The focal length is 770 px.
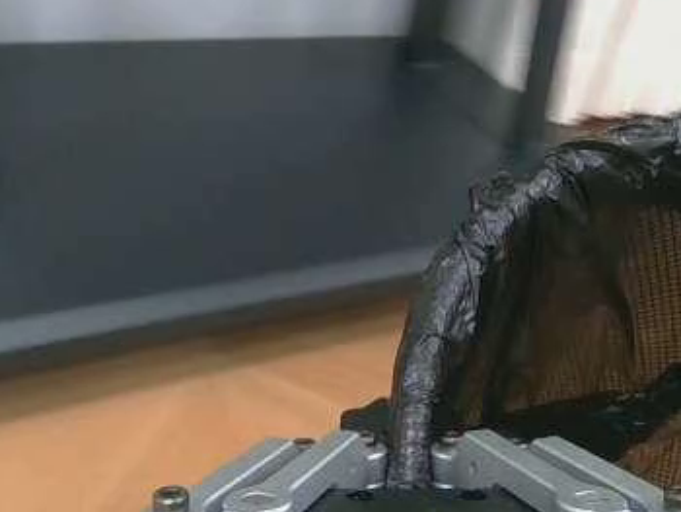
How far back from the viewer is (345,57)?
0.908 m

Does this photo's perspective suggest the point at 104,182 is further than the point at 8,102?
No

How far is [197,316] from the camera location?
52.9 centimetres

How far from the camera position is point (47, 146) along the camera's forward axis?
0.644m

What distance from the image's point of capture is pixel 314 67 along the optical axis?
873mm

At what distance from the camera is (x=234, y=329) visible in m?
0.631

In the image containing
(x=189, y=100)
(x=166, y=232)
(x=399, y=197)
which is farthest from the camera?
(x=189, y=100)

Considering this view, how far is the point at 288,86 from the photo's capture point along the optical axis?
0.820 metres

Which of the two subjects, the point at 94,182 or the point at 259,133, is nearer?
the point at 94,182

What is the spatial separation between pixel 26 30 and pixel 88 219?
346mm

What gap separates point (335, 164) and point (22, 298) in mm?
310

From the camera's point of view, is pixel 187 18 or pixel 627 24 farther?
pixel 627 24

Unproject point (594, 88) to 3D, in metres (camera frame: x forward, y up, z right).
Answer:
(1.035, 0.229, 0.347)

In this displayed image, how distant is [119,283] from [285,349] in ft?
0.513

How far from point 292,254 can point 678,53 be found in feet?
2.458

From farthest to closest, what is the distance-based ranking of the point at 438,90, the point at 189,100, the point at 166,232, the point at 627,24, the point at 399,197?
the point at 627,24 → the point at 438,90 → the point at 189,100 → the point at 399,197 → the point at 166,232

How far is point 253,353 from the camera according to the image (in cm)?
61.5

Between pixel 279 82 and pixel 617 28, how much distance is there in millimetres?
468

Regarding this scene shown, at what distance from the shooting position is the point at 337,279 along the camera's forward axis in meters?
0.580

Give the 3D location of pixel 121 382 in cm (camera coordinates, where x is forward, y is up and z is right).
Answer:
(56.7, -9.3, -16.1)

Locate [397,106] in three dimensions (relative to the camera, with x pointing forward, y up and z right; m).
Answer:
(0.827, 0.162, 0.062)

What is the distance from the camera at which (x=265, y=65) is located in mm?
855

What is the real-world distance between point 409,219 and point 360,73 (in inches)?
11.63
